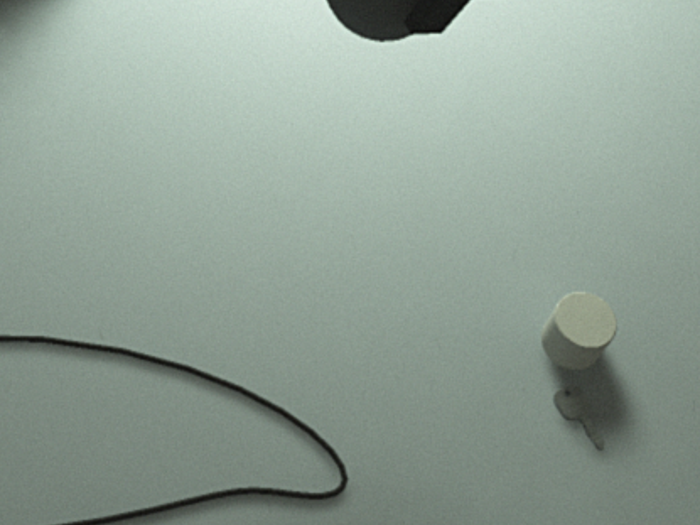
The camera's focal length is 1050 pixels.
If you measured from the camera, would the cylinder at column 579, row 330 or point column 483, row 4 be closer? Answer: The cylinder at column 579, row 330
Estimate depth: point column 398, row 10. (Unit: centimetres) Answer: 53.7 cm
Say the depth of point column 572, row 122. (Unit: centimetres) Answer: 79.0 cm
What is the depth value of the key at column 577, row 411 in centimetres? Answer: 66.8 cm
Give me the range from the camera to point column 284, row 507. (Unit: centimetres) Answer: 61.8 cm
